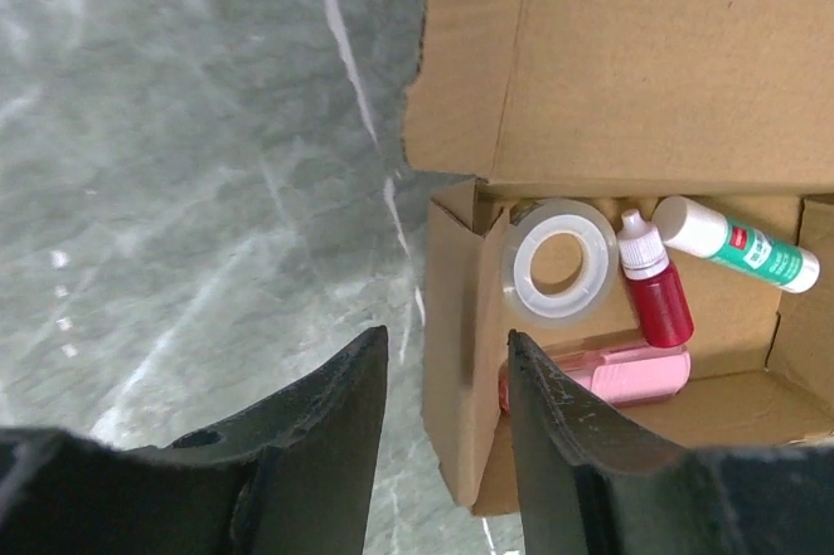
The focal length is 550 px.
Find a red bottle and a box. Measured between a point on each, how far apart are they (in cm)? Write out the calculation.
Red bottle: pixel (654, 286), depth ≈ 21.1 cm
Box: pixel (788, 96), depth ≈ 15.5 cm
Offset across the image ≈ 5.9 cm
Depth offset = 21.1 - 15.5 = 5.6 cm
Distance = √(offset across the image² + depth offset²) = √(5.9² + 5.6²) = 8.1 cm
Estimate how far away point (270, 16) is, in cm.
16.0
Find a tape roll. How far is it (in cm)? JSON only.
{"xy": [558, 217], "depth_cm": 19.8}
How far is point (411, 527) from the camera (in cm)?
23.2
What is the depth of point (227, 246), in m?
0.175
